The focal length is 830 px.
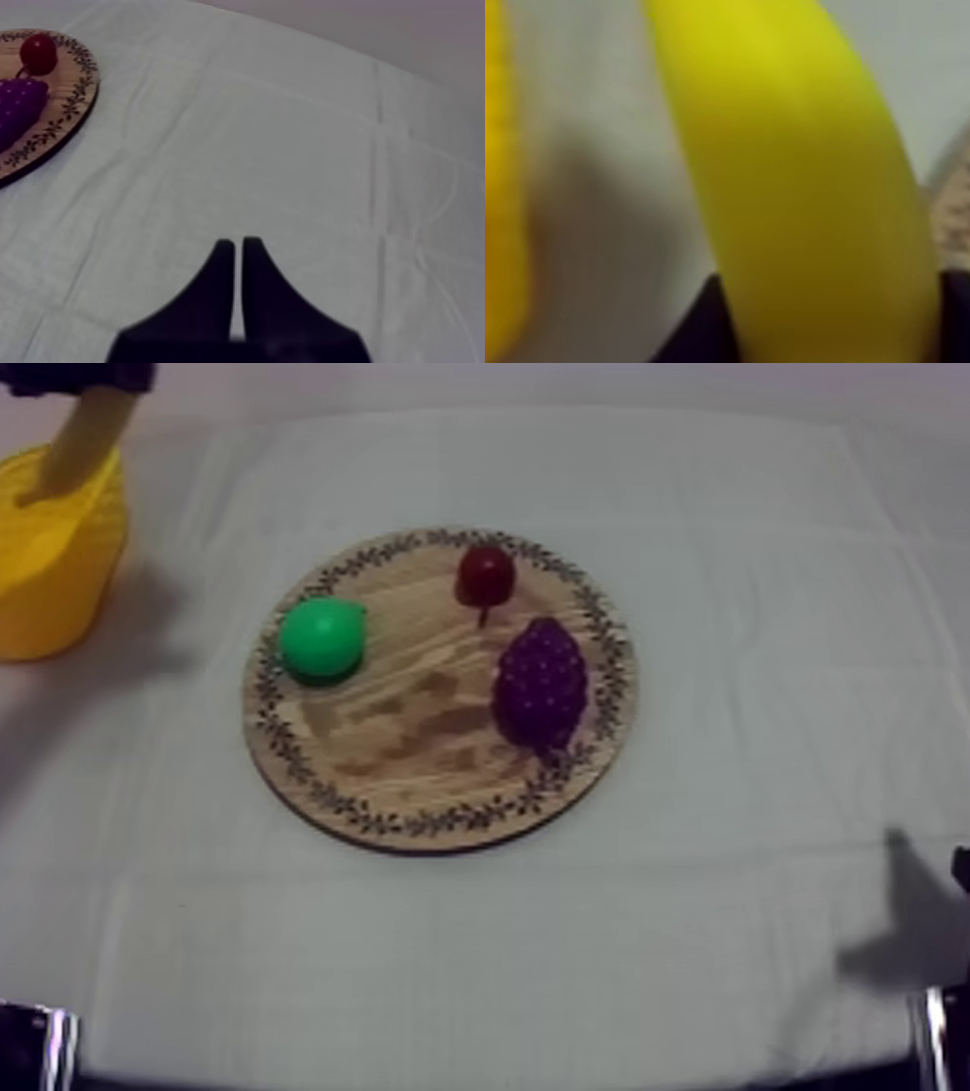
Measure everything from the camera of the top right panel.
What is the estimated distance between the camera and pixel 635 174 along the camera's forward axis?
452 millimetres

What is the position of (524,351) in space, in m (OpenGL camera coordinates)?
(-0.113, -0.093, -0.439)

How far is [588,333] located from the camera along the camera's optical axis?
43.8cm

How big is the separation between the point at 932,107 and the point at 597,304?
211 mm

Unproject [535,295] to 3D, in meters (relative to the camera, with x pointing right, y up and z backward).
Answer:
(-0.106, -0.063, -0.445)

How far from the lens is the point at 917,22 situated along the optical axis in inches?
17.67

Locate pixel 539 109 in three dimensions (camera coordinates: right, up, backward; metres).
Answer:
(-0.108, 0.040, -0.465)

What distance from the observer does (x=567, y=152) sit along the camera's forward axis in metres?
0.46

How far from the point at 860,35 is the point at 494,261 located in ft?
0.78

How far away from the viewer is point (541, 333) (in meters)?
0.44

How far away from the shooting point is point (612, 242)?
1.464ft

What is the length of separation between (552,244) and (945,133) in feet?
0.73

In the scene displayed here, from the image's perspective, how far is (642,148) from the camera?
0.45 metres

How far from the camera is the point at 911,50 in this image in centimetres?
44.6

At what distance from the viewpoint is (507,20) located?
1.568 ft
